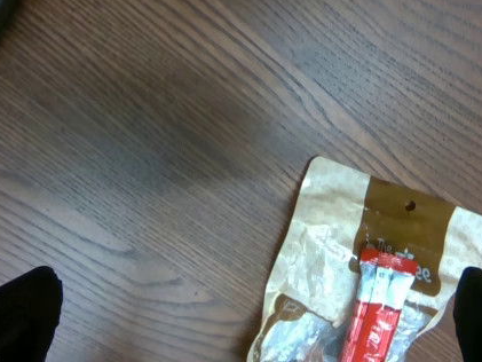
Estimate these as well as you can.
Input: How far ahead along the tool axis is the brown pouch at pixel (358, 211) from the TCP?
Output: That'd be 0.138 m.
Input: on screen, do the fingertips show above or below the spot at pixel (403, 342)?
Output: In the camera image, the fingertips are above the spot at pixel (403, 342).
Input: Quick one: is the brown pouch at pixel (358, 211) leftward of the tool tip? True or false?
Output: false
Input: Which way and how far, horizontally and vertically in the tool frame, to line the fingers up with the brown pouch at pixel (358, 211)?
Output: Move 0.072 m to the right and 0.070 m down.
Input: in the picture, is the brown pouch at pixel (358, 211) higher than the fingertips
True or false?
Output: True.
